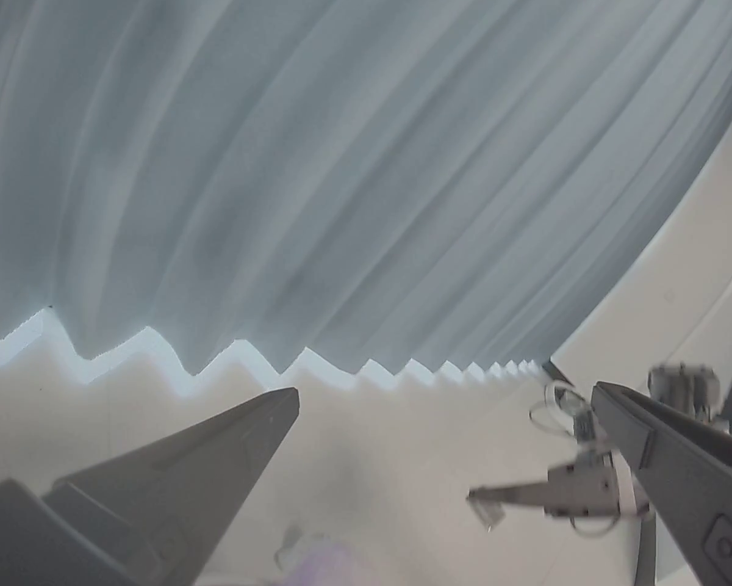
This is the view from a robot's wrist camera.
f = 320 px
Prompt: Which is closer: the spot at pixel (409,445), the spot at pixel (610,362)? Answer in a sentence.
Response: Measured from the camera, the closer of the spot at pixel (409,445) and the spot at pixel (610,362) is the spot at pixel (409,445).

Prompt: Could you estimate how far the spot at pixel (390,141) is from the camera? Answer in a sentence.
Response: Measured from the camera, the spot at pixel (390,141) is 0.501 m away.

Prompt: When you look at this photo, can you tell me which of the two, the spot at pixel (282,279) or the spot at pixel (434,426), is positioned farther away from the camera that took it? Answer in a sentence.
Response: Between the spot at pixel (282,279) and the spot at pixel (434,426), the more distant from the lens is the spot at pixel (434,426).

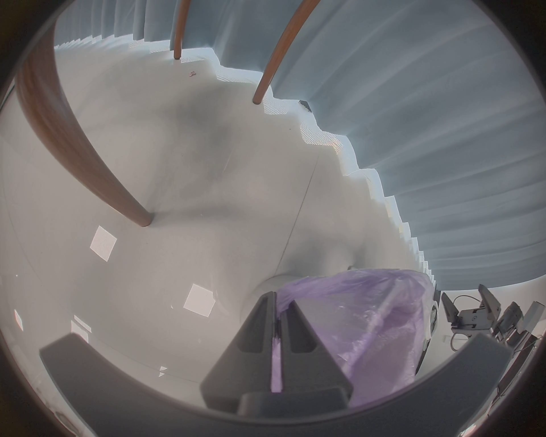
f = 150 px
Prompt: Which is closer: the spot at pixel (154,322), the spot at pixel (219,94)? Answer in a sentence.
Response: Measured from the camera, the closer of the spot at pixel (154,322) and the spot at pixel (219,94) is the spot at pixel (154,322).

Prompt: Could you estimate how far the spot at pixel (189,112) is from the camera? Answer in a sentence.
Response: Measured from the camera, the spot at pixel (189,112) is 0.282 m away.

Prompt: When you look at this photo, can you tell me which of the two, the spot at pixel (175,315) or the spot at pixel (330,138), is positioned farther away from the camera that took it? Answer in a sentence.
Response: Between the spot at pixel (175,315) and the spot at pixel (330,138), the more distant from the lens is the spot at pixel (330,138).

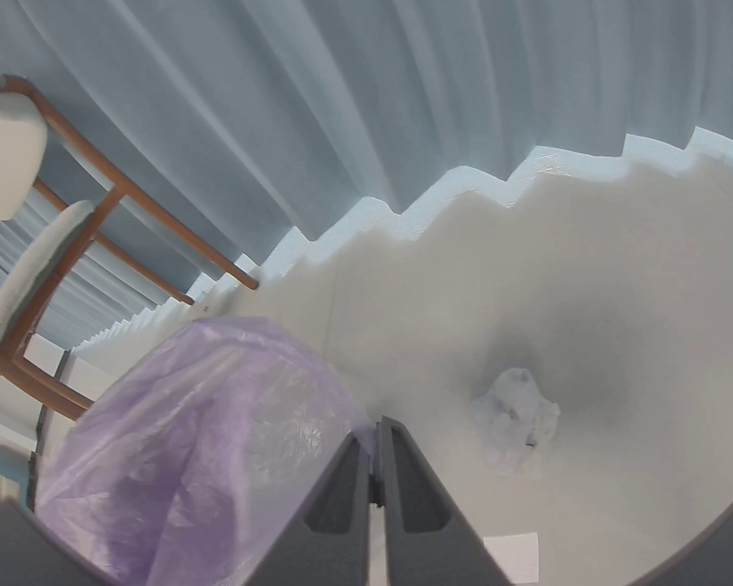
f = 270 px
Prompt: Which is closer: the spot at pixel (562,469), the spot at pixel (417,60)? Answer in a sentence.
Response: Measured from the camera, the closer of the spot at pixel (562,469) and the spot at pixel (417,60) is the spot at pixel (562,469).

Prompt: Could you estimate how far the spot at pixel (445,196) is from the camera? Answer in a sentence.
Response: Measured from the camera, the spot at pixel (445,196) is 0.538 m away.

Prompt: When you look at this photo, can you tell me which of the two, the spot at pixel (549,437) or the spot at pixel (604,174), is positioned farther away from the camera that took it? Answer in a sentence.
Response: Between the spot at pixel (549,437) and the spot at pixel (604,174), the more distant from the lens is the spot at pixel (604,174).

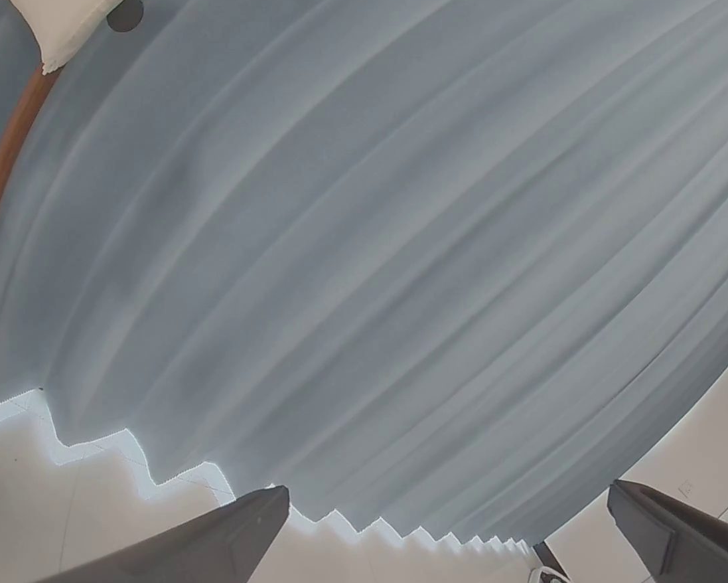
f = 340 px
Prompt: Which is closer: the spot at pixel (649,473), the spot at pixel (548,388)? Answer in a sentence.
Response: Measured from the camera, the closer of the spot at pixel (649,473) and the spot at pixel (548,388) is the spot at pixel (548,388).

Prompt: Could you estimate how far the spot at pixel (349,388) is from the camera? Answer in a sentence.
Response: Measured from the camera, the spot at pixel (349,388) is 0.713 m away.

Prompt: When you look at this photo, can you tell me which of the two, the spot at pixel (411,571) or the spot at pixel (440,46), is positioned farther away from the camera that took it? Answer in a sentence.
Response: Between the spot at pixel (411,571) and the spot at pixel (440,46), the more distant from the lens is the spot at pixel (411,571).

